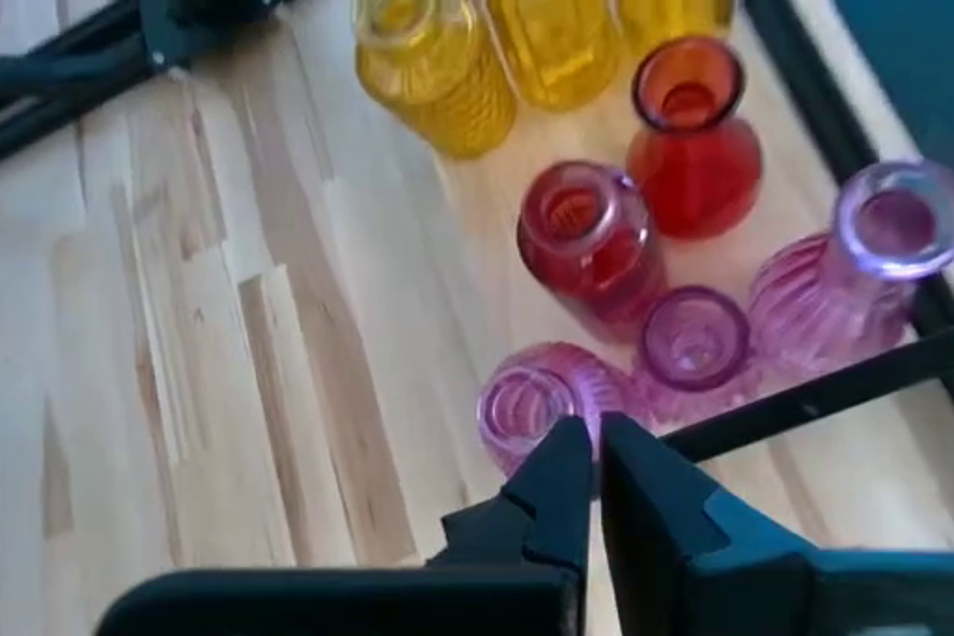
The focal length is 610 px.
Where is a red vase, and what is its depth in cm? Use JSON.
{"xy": [585, 226], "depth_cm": 21.2}
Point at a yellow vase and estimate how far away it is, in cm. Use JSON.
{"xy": [428, 64], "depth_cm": 29.1}
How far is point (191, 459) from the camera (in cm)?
44.1
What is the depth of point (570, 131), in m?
0.358
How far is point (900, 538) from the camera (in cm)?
31.4
